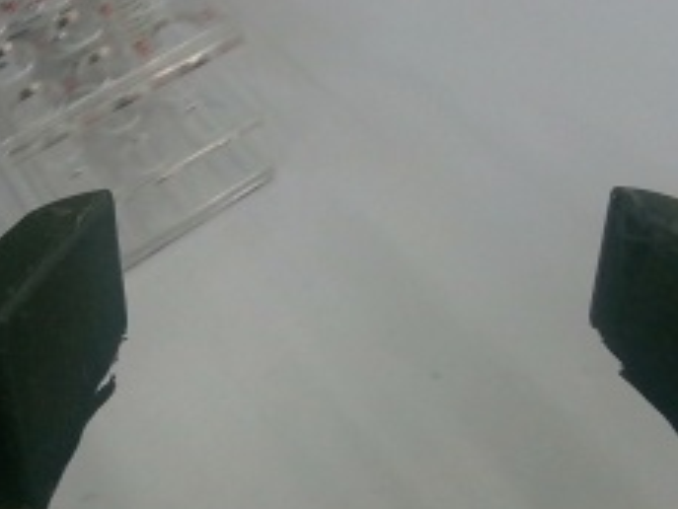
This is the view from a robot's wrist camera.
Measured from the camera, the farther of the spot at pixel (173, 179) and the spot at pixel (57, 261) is the spot at pixel (173, 179).
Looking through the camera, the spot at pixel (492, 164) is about 25.0 cm away.
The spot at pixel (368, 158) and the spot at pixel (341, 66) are 5.5 cm apart.
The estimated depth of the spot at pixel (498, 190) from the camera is 24.3 cm.
